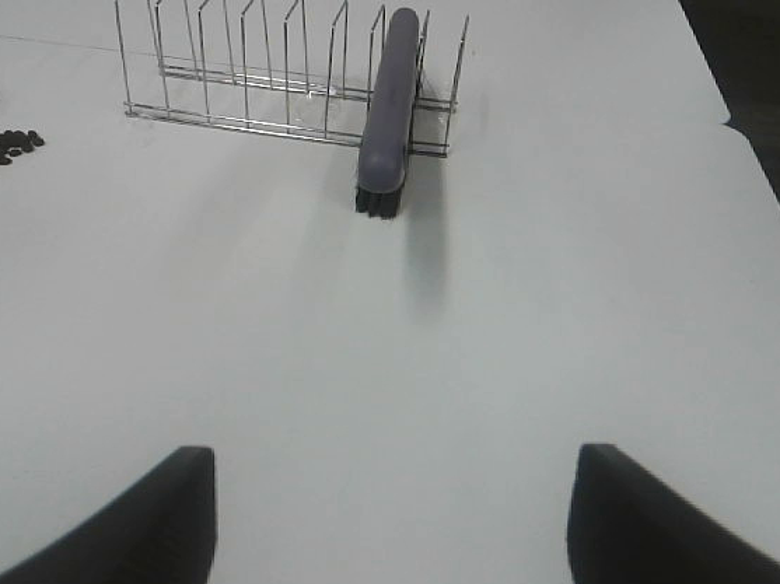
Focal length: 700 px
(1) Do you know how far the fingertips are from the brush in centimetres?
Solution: 39.5 cm.
